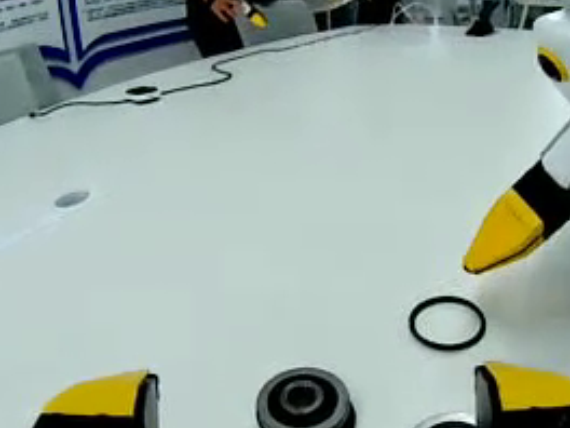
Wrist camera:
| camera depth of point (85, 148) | 63cm. |
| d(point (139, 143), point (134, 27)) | 204cm. |
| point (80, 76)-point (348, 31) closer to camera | Point (348, 31). |
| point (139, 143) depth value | 62cm. |
